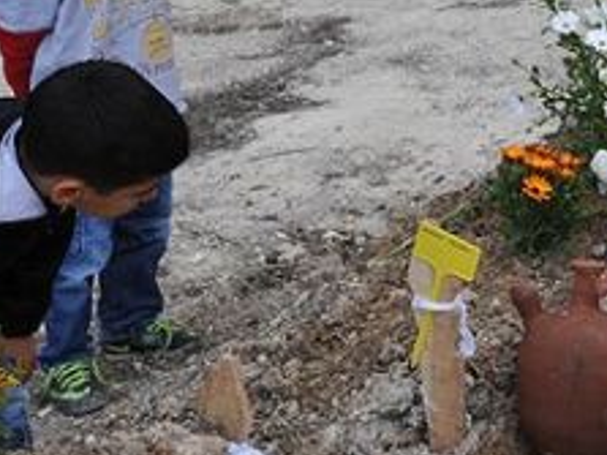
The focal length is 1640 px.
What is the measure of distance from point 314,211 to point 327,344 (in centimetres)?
143

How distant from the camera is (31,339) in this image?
3196 millimetres

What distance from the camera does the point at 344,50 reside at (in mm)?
7343

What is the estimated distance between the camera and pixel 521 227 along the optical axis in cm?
399

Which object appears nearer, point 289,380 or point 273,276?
point 289,380

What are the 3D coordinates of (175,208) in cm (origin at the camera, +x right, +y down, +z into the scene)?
(-42, -6, 552)

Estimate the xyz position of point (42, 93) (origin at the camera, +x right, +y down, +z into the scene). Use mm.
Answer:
(-434, -224, 2821)

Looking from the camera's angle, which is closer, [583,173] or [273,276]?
[583,173]

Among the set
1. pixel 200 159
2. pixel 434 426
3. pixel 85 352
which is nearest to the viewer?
pixel 434 426

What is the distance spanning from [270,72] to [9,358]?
13.5 ft

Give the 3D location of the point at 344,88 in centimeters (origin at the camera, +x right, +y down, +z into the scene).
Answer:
(17, -57, 669)

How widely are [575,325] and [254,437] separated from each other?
2.65 ft

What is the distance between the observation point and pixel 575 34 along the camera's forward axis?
161 inches

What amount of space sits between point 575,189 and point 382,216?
1.35m

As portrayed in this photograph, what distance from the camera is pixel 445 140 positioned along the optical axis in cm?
586

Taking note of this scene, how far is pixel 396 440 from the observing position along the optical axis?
3.58 metres

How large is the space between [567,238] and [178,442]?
1270 mm

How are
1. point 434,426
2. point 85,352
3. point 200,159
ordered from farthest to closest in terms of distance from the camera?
point 200,159 → point 85,352 → point 434,426

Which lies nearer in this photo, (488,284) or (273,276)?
(488,284)

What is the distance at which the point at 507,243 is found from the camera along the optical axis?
404 cm

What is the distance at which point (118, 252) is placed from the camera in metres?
4.26

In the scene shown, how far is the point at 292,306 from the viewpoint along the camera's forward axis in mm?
4562

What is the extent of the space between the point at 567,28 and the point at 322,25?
12.7 ft
